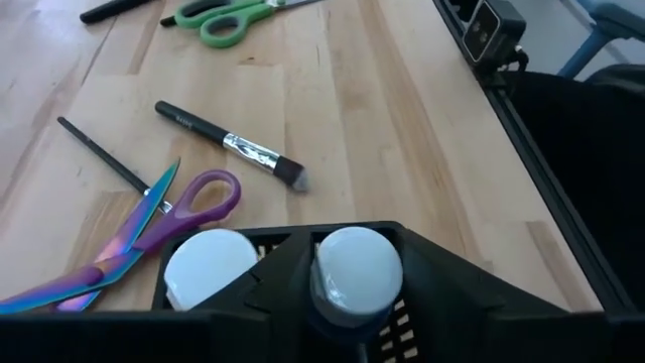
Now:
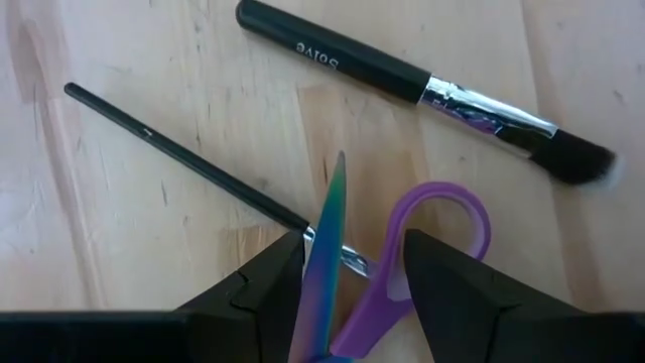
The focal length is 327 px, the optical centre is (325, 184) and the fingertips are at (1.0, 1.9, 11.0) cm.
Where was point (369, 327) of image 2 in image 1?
[155, 229]
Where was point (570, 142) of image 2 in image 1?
[284, 160]
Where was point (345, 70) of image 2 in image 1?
[194, 129]
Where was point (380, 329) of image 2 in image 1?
[161, 230]
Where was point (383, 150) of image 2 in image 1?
[203, 166]
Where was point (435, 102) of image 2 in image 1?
[230, 143]
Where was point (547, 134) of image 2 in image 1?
[276, 158]
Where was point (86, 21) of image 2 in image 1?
[86, 101]
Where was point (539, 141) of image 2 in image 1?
[274, 162]
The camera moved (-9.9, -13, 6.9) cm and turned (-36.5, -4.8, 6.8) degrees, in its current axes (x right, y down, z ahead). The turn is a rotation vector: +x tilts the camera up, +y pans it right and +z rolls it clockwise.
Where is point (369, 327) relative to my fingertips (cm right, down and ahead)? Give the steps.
Same point in image 1: (155, 229)
Lens distortion: small
Corrected for the turn = (155, 229) rotated by (36.5, 4.8, -6.8) degrees = (167, 30)
Parallax in y = 30 - 327 = -297 px
Pixels from centre = 30 - 184 = -154 px
Depth = (focal length · move down - pixels from centre · move ahead) / parallax = (327 · (-13) - (-154) · 6.9) / (-297) = (-4251 - (-1062.6)) / (-297) = -3188.4 / (-297) = 10.7 cm
Right of the camera = (x - centre x) · depth / focal length = (369 - 325) · 10.7 / 327 = 1.4 cm
Down from the camera = (y - centre y) · depth / focal length = (327 - 184) · 10.7 / 327 = 4.7 cm
From the fingertips = (right, down, depth) - fingertips = (1.4, 4.7, 10.7) - (1.0, 1.9, 11.0) = (0.4, 2.8, -0.3) cm
Would closing now pinch that exact spot? no
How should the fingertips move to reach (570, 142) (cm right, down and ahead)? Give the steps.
Same point in image 1: (284, 160)
Lens distortion: small
Corrected for the turn = (284, 160) rotated by (36.5, 4.8, -6.8) degrees = (286, -89)
Parallax in x = 286 - 570 = -284 px
Pixels from centre = 286 - 325 = -39 px
Depth = (focal length · move right - pixels from centre · move ahead) / parallax = (327 · (-9.9) - (-39) · 6.9) / (-284) = (-3237.3 - (-269.1)) / (-284) = -2968.2 / (-284) = 10.5 cm
Right of the camera = (x - centre x) · depth / focal length = (570 - 325) · 10.5 / 327 = 7.9 cm
Down from the camera = (y - centre y) · depth / focal length = (142 - 184) · 10.5 / 327 = -1.3 cm
From the fingertips = (right, down, depth) - fingertips = (7.9, -1.3, 10.5) - (1.0, 1.9, 11.0) = (6.9, -3.2, -0.5) cm
Would closing now pinch that exact spot? no
